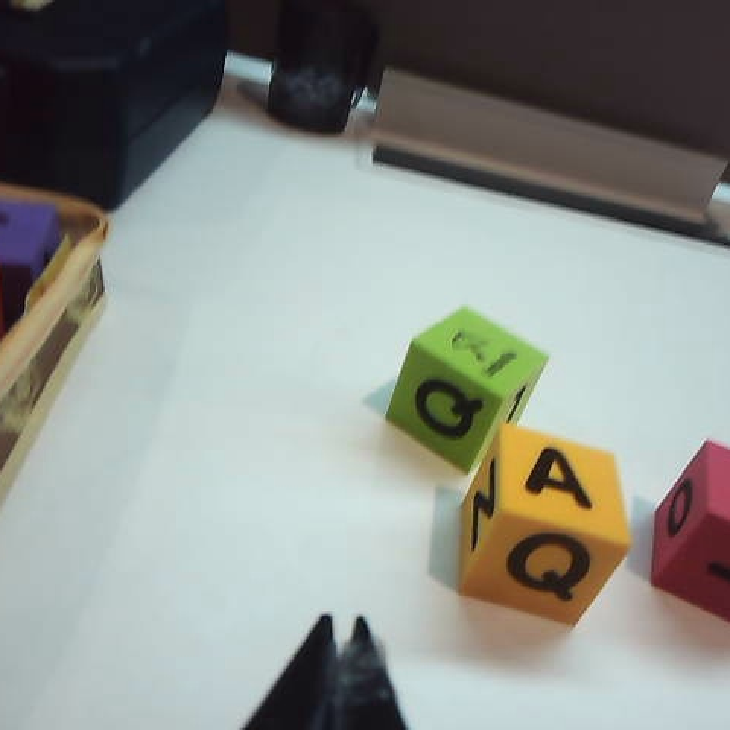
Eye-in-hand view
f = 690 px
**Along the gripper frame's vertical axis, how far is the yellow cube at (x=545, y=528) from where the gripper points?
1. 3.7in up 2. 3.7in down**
2

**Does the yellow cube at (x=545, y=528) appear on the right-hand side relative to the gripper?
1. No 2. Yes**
2

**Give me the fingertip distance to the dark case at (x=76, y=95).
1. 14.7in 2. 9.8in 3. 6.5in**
1

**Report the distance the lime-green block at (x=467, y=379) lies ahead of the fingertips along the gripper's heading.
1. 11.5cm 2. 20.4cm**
2

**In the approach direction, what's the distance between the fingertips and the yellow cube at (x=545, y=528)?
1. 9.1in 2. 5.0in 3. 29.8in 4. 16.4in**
2

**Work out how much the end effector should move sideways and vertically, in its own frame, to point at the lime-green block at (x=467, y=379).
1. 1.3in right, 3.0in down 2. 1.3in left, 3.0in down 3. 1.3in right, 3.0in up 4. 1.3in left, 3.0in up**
1

